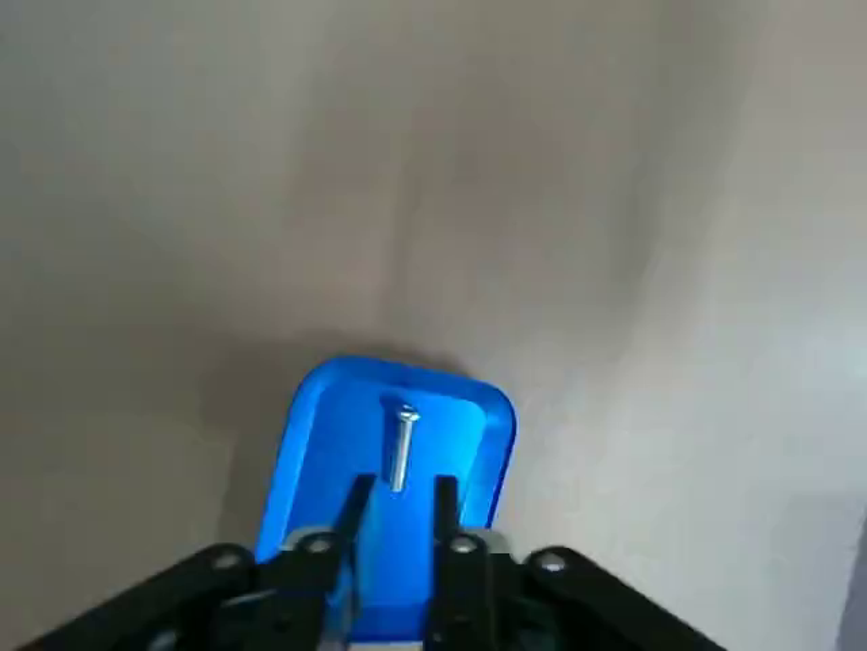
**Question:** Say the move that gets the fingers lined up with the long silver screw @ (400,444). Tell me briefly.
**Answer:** 0.005 metres left and 0.008 metres up should do it.

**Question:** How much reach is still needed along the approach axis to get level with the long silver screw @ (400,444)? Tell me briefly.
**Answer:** 0.030 metres along the approach axis.

